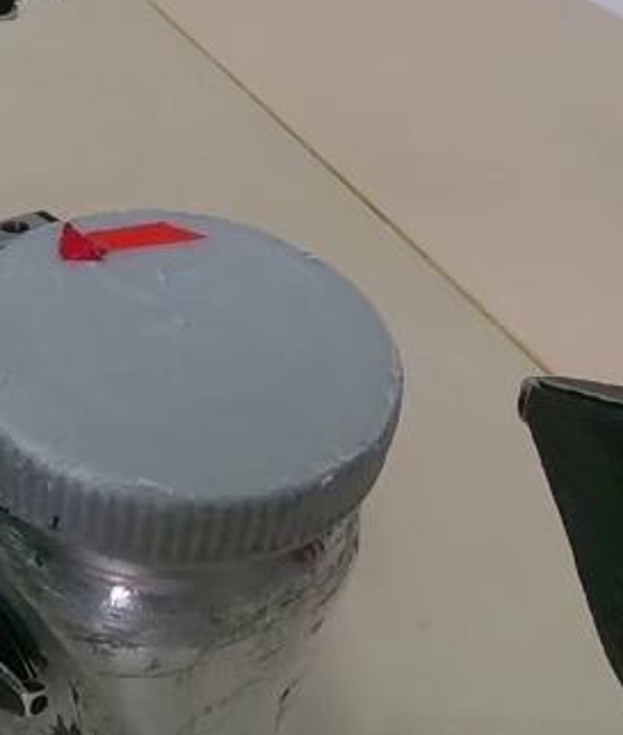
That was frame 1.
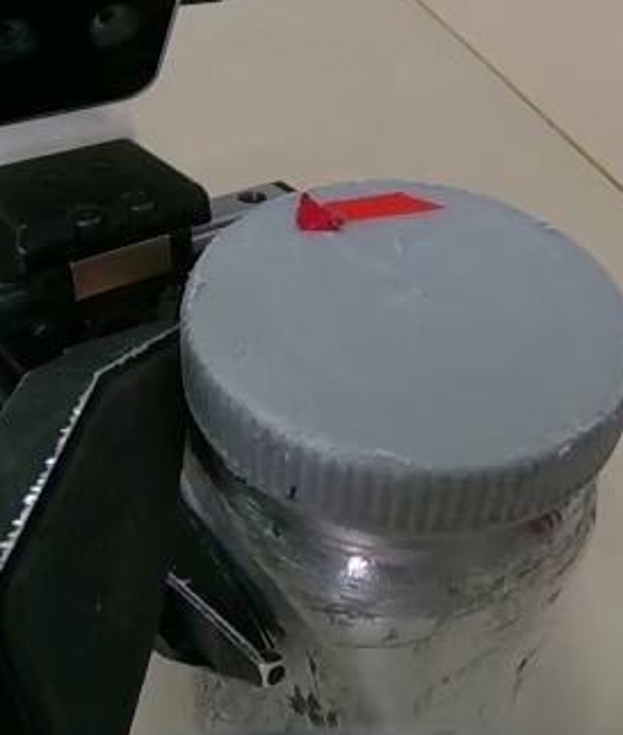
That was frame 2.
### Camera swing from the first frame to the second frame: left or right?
left

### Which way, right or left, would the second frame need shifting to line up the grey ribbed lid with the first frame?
left

